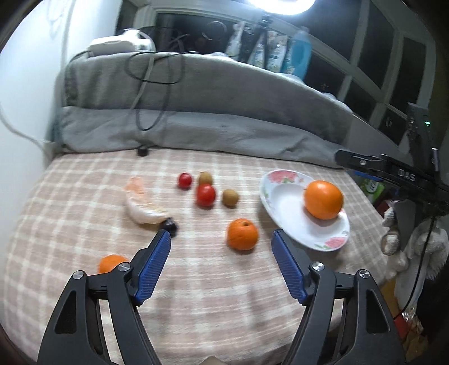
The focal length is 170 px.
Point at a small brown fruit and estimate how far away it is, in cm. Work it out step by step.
Location: (230, 197)
Edge pixels: (230, 189), (230, 208)
Size in the image = 208 - 189 = 19 px
True size: about 2.8 cm
Distance = focal length * true size / size in the image = 170 * 2.8 / 19 = 25.1 cm
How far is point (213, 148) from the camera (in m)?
0.366
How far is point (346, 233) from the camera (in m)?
0.217
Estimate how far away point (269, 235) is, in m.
0.234
